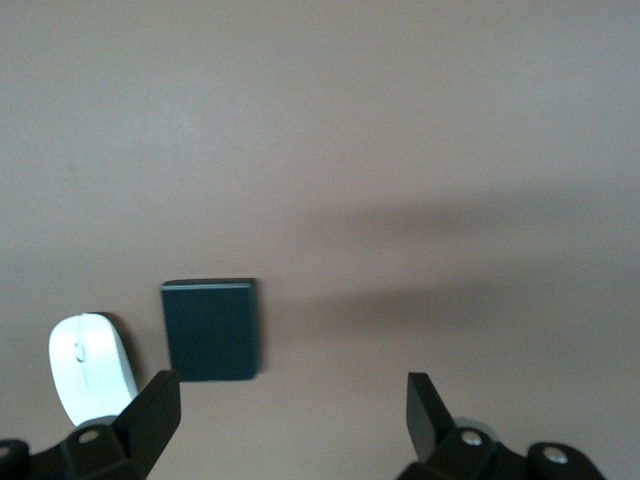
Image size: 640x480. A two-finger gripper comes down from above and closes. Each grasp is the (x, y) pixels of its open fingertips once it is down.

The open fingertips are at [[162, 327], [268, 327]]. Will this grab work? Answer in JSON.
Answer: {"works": true}

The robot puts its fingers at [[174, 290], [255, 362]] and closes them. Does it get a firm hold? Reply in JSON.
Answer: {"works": false, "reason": "too_narrow"}

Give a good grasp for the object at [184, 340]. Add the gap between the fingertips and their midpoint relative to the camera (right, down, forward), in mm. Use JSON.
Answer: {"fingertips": [[162, 328], [269, 327]], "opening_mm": 90, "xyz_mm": [-88, 71, 319]}

